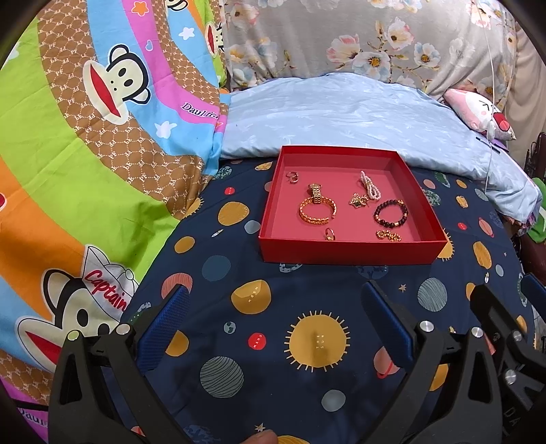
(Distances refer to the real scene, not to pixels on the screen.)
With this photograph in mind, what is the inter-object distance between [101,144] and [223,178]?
0.270m

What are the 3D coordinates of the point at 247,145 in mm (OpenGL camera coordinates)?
(-58, 171, -449)

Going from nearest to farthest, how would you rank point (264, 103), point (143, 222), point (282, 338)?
point (282, 338)
point (143, 222)
point (264, 103)

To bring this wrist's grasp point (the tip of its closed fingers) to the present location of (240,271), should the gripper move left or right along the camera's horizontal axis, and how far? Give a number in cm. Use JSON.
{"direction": "left", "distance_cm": 4.2}

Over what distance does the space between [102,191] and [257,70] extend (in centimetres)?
110.2

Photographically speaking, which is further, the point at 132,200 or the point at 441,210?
the point at 441,210

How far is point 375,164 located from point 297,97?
52.5 centimetres

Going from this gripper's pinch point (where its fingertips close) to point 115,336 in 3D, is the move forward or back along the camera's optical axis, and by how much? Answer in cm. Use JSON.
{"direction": "back", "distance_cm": 7.5}

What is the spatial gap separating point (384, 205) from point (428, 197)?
119 mm

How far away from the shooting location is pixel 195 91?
53.7 centimetres

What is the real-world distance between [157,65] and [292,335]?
2.293ft

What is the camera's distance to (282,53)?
859 millimetres

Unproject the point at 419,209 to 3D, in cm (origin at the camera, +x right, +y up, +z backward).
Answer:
(23.5, 1.9, -27.9)

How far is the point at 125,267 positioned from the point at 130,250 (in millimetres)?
28

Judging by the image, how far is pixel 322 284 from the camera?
241mm

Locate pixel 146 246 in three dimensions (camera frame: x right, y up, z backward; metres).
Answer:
(-0.213, -0.041, -0.307)

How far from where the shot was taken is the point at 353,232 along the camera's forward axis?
0.964 ft

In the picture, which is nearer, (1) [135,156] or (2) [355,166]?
(1) [135,156]

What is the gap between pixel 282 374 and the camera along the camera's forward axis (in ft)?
0.568

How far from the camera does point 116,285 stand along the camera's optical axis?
23.2 centimetres

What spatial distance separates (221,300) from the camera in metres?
0.238

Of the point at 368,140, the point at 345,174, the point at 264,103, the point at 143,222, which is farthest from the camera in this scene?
the point at 264,103

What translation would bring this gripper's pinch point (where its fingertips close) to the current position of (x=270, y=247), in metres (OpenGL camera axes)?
(-0.004, 0.005, -0.117)

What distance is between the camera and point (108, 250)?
22.3cm

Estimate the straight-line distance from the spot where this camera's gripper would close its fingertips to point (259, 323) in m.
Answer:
0.118

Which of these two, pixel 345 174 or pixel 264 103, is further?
pixel 264 103

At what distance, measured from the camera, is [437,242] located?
201mm
